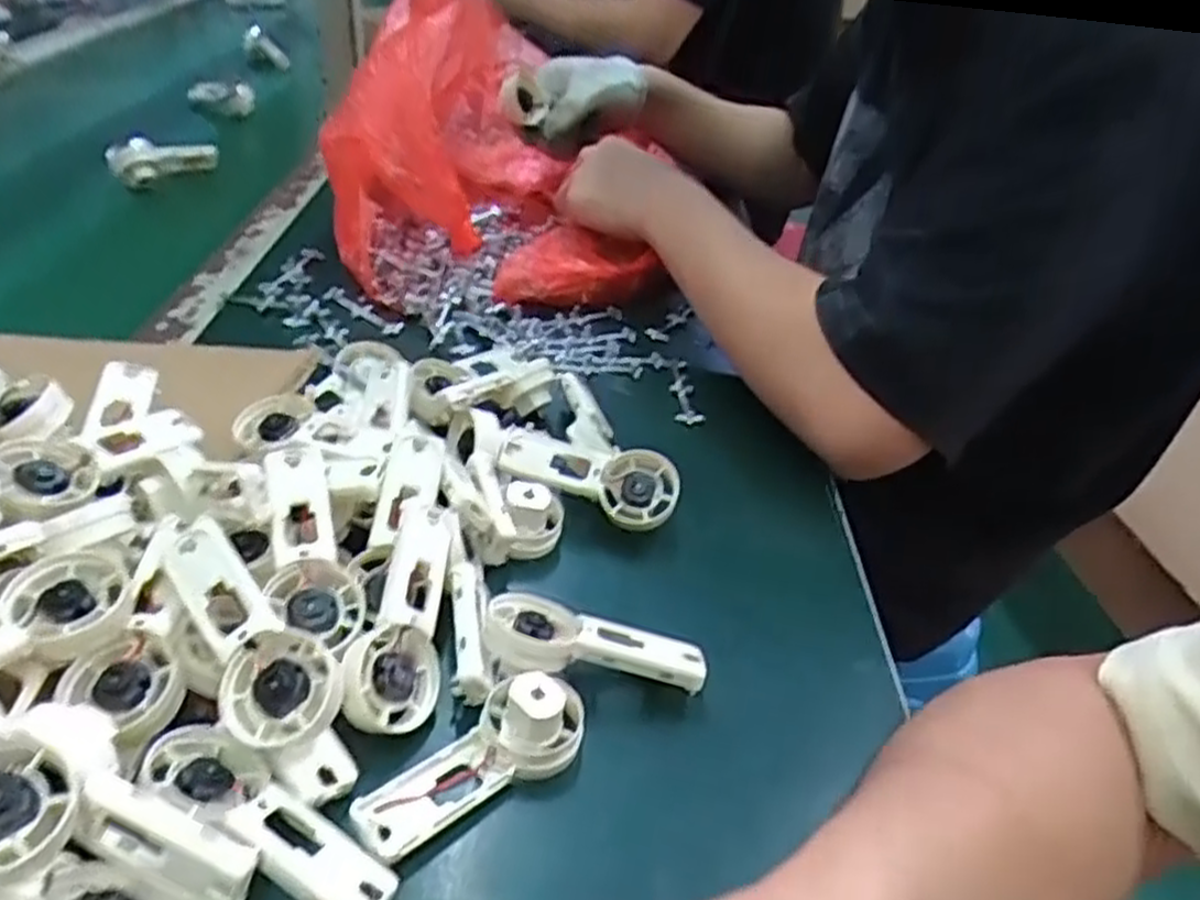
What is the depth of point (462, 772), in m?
0.310
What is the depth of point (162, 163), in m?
0.748
